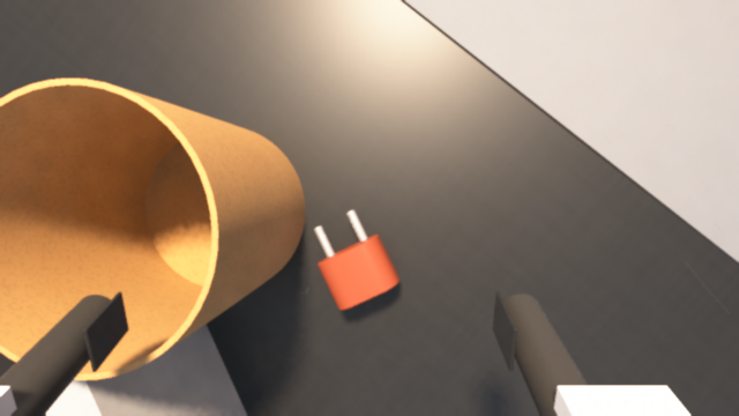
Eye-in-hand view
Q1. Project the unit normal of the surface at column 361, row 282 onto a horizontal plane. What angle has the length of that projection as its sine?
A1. 0 deg

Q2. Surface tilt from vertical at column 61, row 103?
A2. 0 deg

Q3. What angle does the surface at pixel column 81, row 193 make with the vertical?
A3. 1 deg

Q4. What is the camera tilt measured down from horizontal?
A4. 83 deg

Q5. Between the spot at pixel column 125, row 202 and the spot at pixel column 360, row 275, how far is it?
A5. 5 inches

